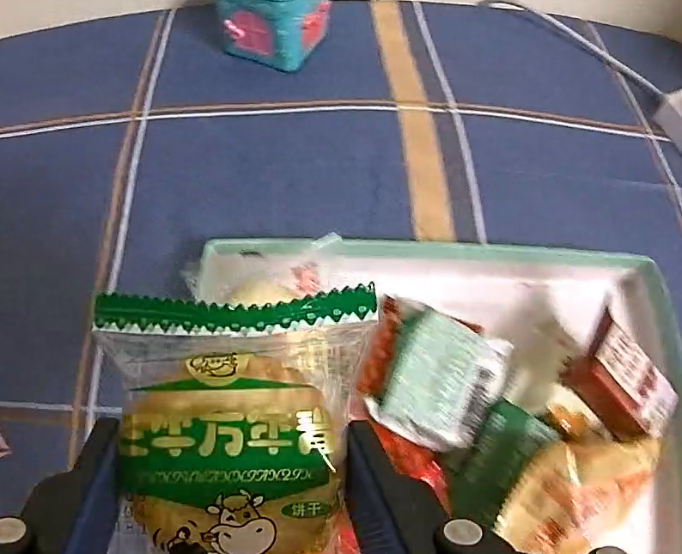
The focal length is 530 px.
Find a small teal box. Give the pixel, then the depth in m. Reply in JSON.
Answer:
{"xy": [275, 9], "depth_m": 0.350}

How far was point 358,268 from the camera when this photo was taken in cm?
31.6

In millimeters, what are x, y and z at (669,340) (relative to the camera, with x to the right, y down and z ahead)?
(213, 37, 288)

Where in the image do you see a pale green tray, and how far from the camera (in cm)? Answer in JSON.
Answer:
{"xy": [674, 339], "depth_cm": 28.7}

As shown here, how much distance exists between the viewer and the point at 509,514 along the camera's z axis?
214 millimetres

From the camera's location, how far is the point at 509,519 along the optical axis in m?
0.214

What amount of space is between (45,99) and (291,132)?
21.9 centimetres

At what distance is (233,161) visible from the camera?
35.7 cm

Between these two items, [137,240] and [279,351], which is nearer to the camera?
[279,351]

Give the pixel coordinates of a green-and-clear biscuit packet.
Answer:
(232,442)

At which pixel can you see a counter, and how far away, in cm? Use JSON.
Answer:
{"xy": [13, 167], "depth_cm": 34.4}

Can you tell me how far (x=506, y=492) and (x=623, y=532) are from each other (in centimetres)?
10.0

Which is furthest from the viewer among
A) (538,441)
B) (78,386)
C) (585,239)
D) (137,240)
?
(585,239)

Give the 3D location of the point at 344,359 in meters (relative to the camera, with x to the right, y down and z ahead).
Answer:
(0.001, 0.018, 0.118)

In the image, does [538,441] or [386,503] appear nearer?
[386,503]

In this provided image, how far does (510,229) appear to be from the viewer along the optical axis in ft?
1.141

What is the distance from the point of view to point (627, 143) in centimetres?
40.5

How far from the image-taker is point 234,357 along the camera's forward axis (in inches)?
4.34

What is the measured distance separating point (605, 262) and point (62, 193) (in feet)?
1.227

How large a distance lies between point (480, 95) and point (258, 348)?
364 mm

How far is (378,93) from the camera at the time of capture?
39.9 centimetres
